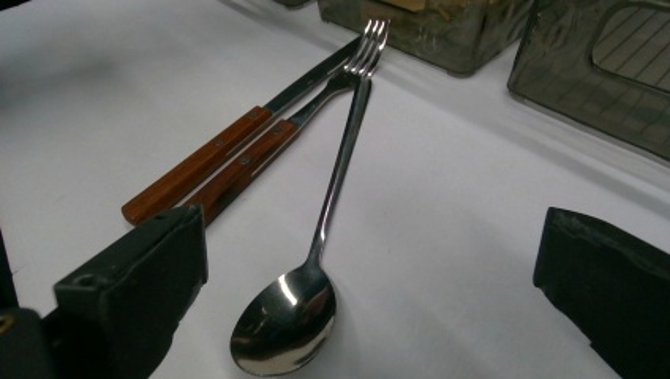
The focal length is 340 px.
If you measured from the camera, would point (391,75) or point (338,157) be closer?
point (338,157)
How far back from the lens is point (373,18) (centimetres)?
about 24.2 cm
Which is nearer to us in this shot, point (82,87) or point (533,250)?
point (533,250)
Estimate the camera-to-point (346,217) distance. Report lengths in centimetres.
about 16.3 cm
